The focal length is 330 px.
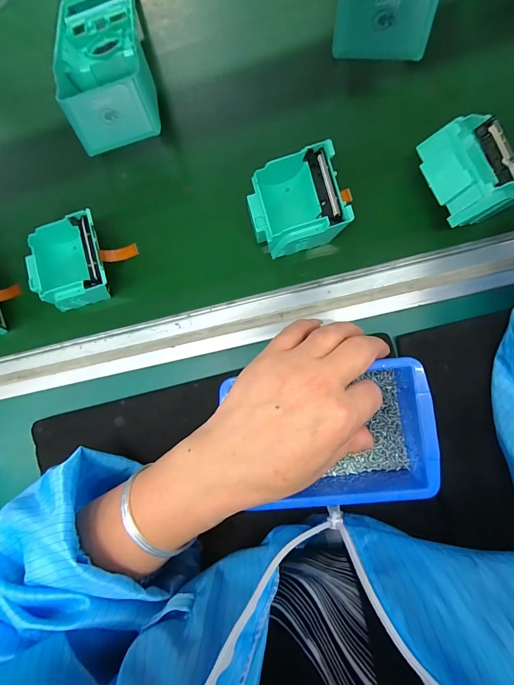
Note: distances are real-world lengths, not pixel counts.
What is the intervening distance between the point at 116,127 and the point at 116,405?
10.20 inches

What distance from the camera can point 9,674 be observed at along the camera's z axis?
0.177 meters

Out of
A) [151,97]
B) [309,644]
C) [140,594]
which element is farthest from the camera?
[151,97]

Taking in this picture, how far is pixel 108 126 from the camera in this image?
0.307 m

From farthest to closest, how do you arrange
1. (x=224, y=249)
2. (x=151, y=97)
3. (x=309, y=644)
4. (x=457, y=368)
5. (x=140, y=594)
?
(x=224, y=249), (x=151, y=97), (x=457, y=368), (x=140, y=594), (x=309, y=644)

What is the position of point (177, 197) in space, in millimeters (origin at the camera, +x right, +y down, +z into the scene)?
(-86, -157, 358)

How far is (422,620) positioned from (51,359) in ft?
1.158

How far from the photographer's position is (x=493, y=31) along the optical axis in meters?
0.297

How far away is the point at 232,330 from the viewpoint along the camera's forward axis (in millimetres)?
313

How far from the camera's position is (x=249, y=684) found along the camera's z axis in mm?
155

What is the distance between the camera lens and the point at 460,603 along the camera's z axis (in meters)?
0.165

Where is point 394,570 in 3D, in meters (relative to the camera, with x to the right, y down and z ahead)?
(0.077, 0.128, 0.186)

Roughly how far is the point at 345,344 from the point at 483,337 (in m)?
0.133

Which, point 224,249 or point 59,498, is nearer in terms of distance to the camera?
point 59,498

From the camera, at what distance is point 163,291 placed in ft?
1.223

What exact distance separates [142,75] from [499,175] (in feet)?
1.039

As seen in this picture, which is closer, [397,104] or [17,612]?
[17,612]

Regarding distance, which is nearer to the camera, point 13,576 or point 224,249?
point 13,576

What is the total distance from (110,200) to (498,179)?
1.186 ft

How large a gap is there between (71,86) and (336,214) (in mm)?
293

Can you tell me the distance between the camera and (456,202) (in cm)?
25.5

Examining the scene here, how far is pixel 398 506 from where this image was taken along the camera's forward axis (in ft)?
0.958

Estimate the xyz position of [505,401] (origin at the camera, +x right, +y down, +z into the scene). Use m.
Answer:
(0.188, 0.045, 0.251)
